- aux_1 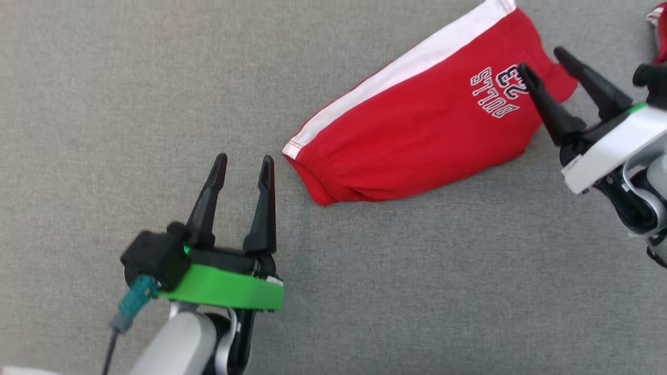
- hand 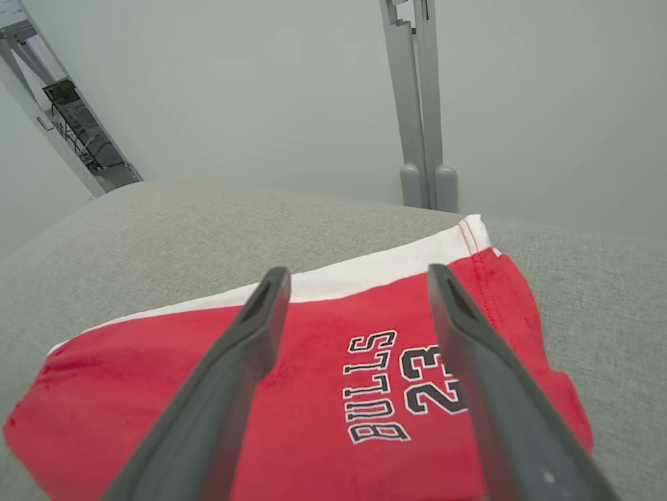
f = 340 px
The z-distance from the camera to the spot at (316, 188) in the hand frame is 81.8 cm.
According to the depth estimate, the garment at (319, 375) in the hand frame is 19.5 cm from the camera.
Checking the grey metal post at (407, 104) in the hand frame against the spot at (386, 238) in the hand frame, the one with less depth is the spot at (386, 238) in the hand frame.
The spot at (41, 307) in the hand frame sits 35.5 cm from the camera.
